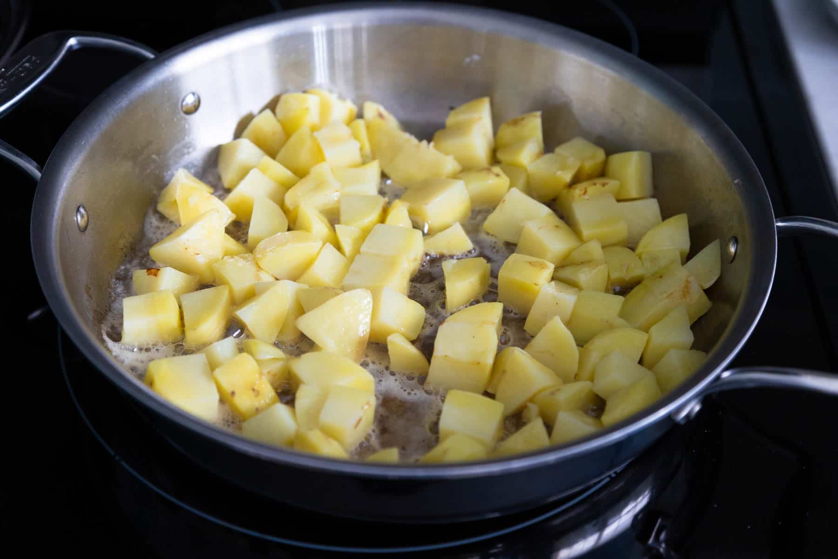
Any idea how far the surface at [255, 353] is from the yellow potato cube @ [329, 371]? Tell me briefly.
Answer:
approx 3.4 cm
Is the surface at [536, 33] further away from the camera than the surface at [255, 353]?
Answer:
yes
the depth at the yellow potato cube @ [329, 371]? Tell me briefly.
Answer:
About 45.2 cm from the camera.
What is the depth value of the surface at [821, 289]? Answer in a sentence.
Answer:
That's 50.8 cm.
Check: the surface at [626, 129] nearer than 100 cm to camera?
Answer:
yes
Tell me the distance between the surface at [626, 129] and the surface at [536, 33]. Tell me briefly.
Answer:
About 6.4 cm, straight-line.
